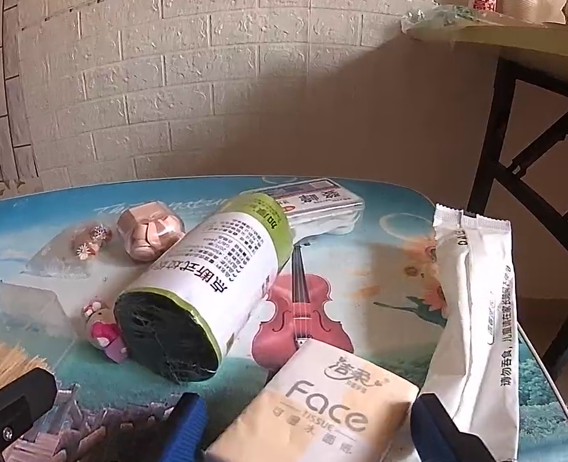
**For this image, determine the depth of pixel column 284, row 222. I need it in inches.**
Approx. 7 in.

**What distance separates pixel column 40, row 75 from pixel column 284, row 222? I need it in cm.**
Approx. 87 cm.

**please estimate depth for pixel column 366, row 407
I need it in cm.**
Approx. 11 cm.

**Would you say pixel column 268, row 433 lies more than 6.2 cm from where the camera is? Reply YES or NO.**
YES.

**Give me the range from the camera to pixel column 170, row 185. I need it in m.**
Approx. 0.35 m.

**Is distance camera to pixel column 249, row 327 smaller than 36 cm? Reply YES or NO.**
YES.

